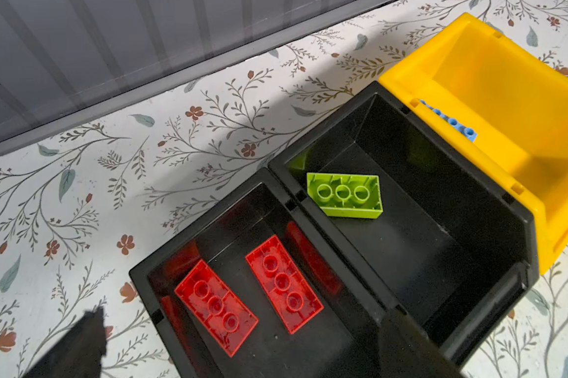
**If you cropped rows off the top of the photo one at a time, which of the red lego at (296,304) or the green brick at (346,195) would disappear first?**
the green brick

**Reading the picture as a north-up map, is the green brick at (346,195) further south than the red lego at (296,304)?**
no

